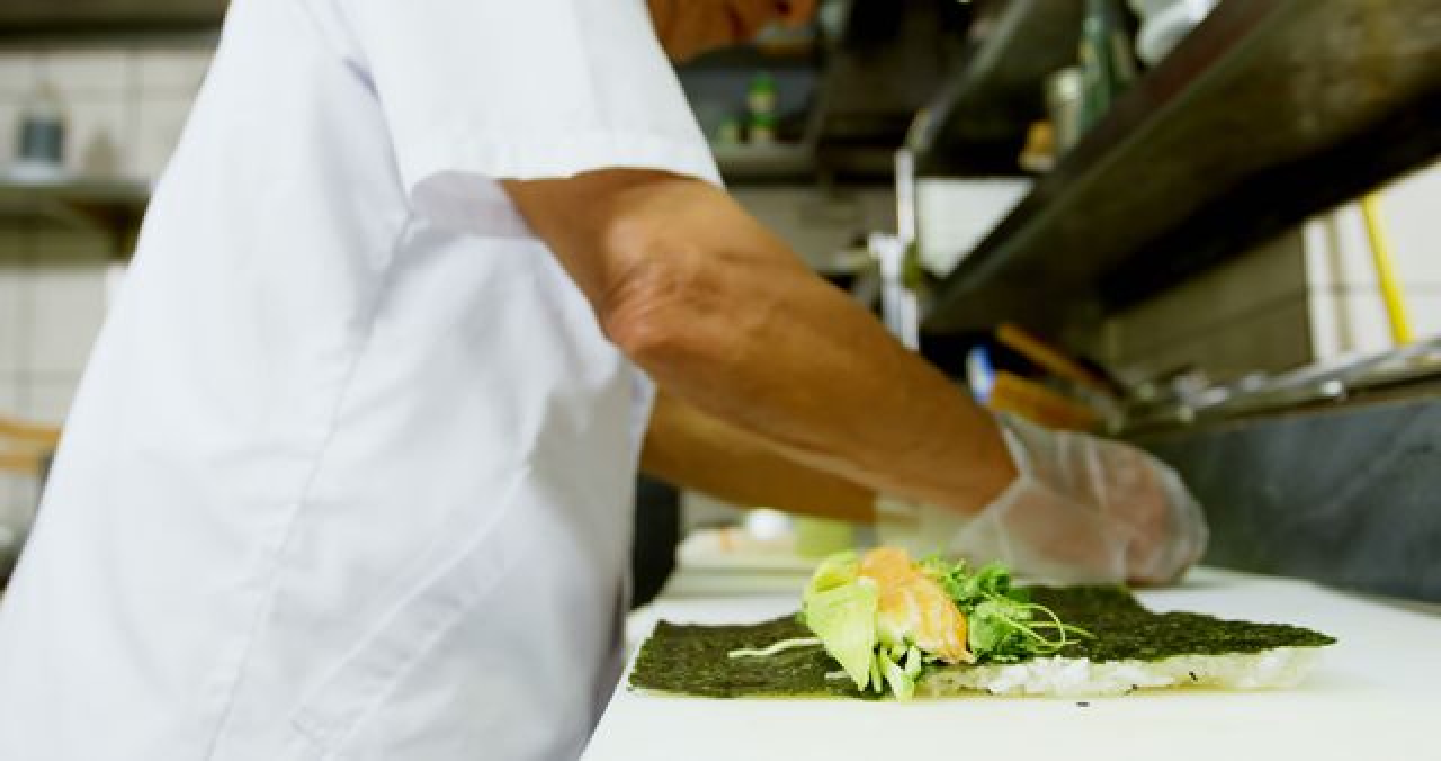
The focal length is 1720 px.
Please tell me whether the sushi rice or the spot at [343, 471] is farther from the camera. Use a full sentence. Between the spot at [343, 471] and the sushi rice, the one that lies farther from the camera is the spot at [343, 471].
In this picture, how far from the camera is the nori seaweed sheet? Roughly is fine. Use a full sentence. The distance from the camera to the nori seaweed sheet comes out to 22 inches.
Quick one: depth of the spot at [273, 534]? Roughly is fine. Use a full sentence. Along the camera's viewing axis, the spot at [273, 534] is 28 inches out.
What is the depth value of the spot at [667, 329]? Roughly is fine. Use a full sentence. From the lens, the spot at [667, 329] is about 26 inches away.
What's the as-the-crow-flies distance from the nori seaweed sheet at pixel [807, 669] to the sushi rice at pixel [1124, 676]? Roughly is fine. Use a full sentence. The straight-line distance between the nori seaweed sheet at pixel [807, 669] and the sushi rice at pixel [1124, 676] is 4 inches.
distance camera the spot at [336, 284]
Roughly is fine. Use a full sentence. The distance between the lens and the spot at [336, 284] is 29 inches.
